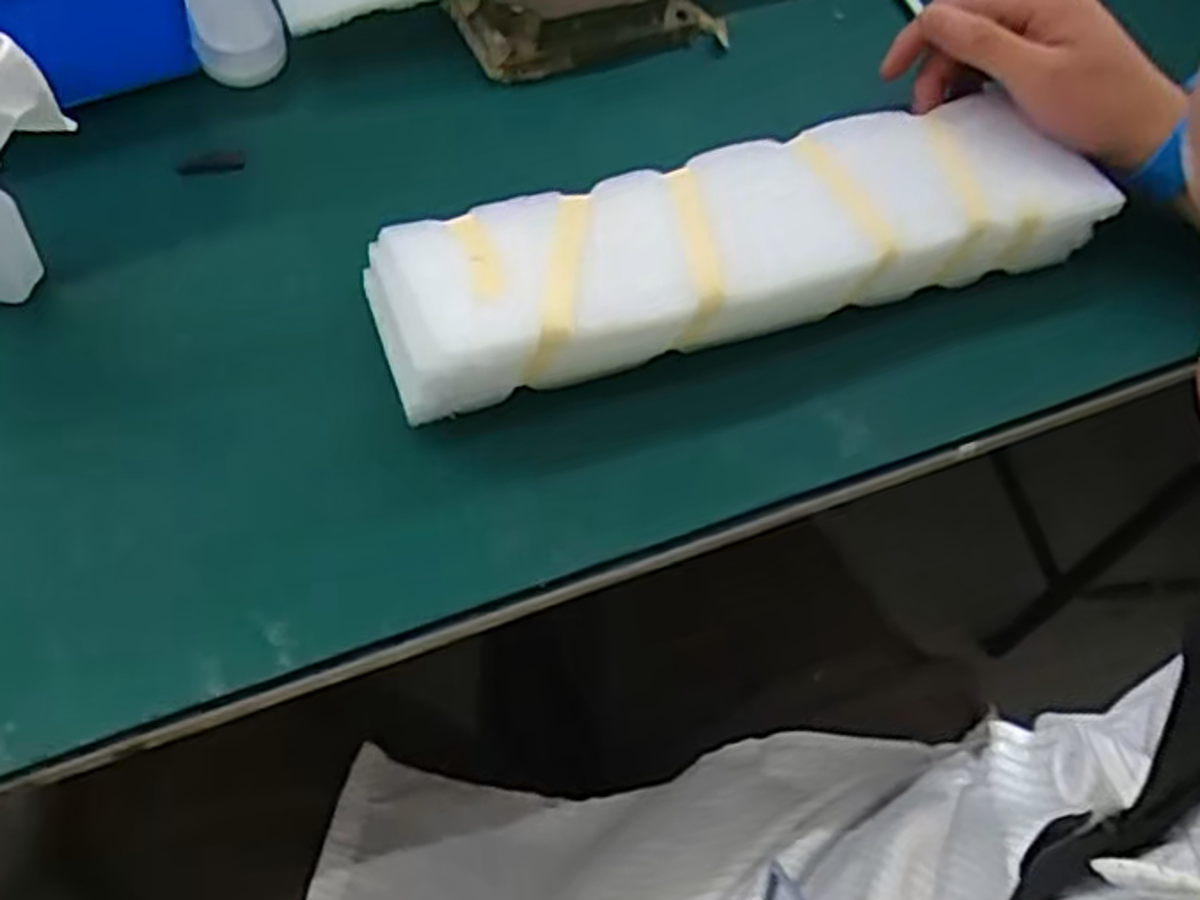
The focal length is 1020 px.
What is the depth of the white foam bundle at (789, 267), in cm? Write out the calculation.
Edge pixels: (377, 334), (1077, 157)
Actual span ≈ 31.7 cm
Span in the image = sqrt((1077 - 377)^2 + (334 - 157)^2) = 722 px
Depth = focal length * actual span / span in the image = 1020 * 31.7 / 722 = 44.8 cm
